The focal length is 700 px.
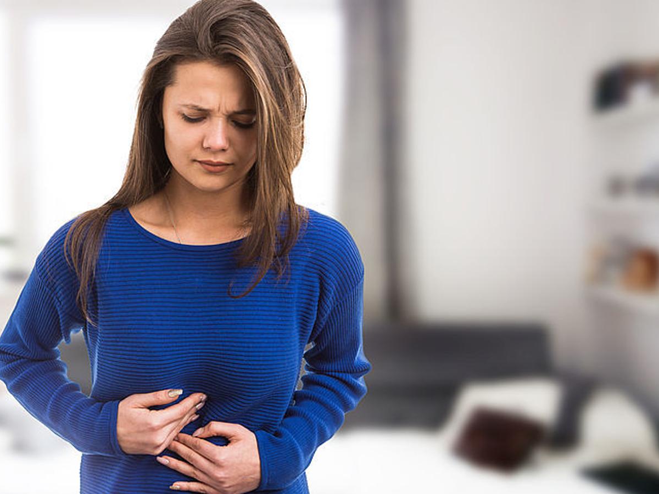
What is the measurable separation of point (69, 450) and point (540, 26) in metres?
1.81

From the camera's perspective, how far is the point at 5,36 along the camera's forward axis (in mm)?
1888

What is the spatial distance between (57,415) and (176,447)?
0.11 meters

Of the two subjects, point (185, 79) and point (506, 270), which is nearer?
point (185, 79)

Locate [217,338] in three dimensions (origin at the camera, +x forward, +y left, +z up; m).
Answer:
(0.62, 0.10, -0.08)

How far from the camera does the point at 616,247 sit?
209 centimetres

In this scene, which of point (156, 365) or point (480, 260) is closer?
point (156, 365)

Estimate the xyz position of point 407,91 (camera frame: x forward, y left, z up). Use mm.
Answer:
(2032, -226, 454)

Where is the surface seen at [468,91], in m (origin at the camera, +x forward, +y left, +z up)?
(2.09, -0.42, 0.47)

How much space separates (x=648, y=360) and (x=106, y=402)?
1812 mm

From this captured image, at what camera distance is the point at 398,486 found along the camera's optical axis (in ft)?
6.49

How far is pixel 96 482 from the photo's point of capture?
662 millimetres

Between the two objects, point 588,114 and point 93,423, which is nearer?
point 93,423

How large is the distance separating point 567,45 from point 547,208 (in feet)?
1.63

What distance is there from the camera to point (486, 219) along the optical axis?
2147 millimetres

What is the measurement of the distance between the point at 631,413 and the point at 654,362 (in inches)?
6.9

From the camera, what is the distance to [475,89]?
2.09 m

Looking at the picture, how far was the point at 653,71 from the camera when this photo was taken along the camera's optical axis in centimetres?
185

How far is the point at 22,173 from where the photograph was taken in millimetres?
1914

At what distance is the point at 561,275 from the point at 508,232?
23 cm

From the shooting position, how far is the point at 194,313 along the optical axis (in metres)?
0.62
